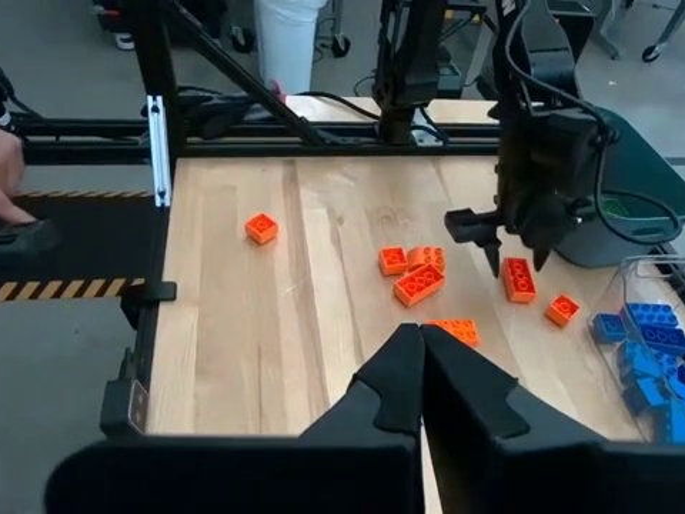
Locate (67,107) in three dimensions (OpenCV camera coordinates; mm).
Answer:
(-1213, -662, 2150)

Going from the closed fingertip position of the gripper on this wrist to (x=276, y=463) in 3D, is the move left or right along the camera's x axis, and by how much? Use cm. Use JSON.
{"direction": "left", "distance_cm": 2.4}

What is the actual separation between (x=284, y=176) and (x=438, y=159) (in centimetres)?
27.1

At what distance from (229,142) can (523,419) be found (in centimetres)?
75.3

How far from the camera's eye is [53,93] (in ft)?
7.228

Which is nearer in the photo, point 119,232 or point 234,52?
point 119,232

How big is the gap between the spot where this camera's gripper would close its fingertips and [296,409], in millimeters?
417

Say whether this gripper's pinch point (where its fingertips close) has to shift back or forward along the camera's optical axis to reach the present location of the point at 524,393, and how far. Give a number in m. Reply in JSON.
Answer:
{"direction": "back", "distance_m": 0.038}

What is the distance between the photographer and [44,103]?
2.150 metres

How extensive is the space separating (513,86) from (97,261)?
0.529 m

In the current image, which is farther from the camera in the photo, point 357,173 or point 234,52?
point 234,52

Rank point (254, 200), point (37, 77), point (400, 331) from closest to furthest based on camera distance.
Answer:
point (400, 331)
point (254, 200)
point (37, 77)

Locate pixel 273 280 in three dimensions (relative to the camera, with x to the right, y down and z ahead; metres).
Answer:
(-0.087, 0.030, 0.602)

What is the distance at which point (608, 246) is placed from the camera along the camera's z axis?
618 millimetres

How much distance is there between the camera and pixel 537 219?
0.488 metres

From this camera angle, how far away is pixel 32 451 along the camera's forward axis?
124.6 centimetres

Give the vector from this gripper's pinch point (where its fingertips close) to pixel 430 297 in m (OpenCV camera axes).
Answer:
(0.097, 0.034, 0.497)

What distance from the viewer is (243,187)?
71.0 centimetres

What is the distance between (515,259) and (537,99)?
0.250m

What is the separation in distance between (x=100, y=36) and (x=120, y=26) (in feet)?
0.730

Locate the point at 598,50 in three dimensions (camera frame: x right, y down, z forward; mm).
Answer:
(1834, -1478, 3162)

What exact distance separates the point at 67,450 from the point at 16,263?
907mm

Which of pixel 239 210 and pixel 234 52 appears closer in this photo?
pixel 239 210

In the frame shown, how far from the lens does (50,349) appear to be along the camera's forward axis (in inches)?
56.29

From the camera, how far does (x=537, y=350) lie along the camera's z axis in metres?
0.563

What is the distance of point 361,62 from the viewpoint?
2674 millimetres

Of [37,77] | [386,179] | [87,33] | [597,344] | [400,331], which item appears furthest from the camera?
[87,33]
